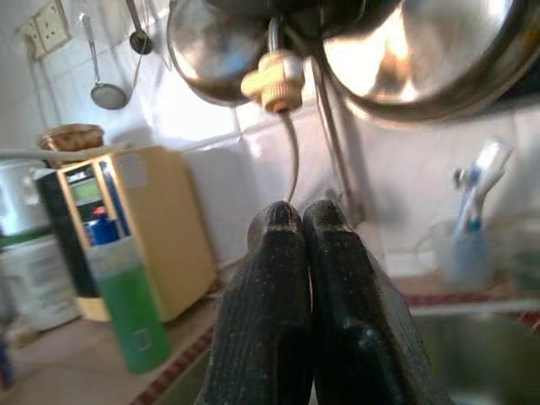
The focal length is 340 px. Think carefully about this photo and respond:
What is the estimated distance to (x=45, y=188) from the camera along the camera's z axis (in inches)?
22.63

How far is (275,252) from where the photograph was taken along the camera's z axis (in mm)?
69

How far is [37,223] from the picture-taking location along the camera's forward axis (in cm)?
66.3

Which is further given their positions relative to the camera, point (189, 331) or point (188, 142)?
point (188, 142)

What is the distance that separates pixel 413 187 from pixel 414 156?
4.5 centimetres

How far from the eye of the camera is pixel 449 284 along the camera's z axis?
43.4cm

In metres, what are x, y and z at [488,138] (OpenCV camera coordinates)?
(0.281, -0.076, 0.431)

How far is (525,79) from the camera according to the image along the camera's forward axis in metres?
0.360

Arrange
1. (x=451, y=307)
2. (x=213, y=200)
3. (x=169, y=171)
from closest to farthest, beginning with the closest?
1. (x=451, y=307)
2. (x=169, y=171)
3. (x=213, y=200)

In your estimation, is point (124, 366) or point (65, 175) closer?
point (124, 366)

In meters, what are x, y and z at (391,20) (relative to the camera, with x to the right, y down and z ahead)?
(0.135, -0.197, 0.373)

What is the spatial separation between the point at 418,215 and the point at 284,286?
18.86 inches

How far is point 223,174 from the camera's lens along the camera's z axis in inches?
24.42

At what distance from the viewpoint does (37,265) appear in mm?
646

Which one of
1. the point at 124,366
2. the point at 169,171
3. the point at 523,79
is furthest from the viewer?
the point at 169,171

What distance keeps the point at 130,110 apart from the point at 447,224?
61.2 cm

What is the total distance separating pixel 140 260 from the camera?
0.440 metres

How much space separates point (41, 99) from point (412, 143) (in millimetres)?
808

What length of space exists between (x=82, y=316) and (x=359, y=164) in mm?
626

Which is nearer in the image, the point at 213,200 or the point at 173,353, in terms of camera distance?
the point at 173,353

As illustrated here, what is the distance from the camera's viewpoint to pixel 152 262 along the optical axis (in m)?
0.497

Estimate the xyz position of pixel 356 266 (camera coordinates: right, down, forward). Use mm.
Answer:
(17, 13, 64)

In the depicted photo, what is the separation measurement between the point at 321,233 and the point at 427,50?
36.8cm
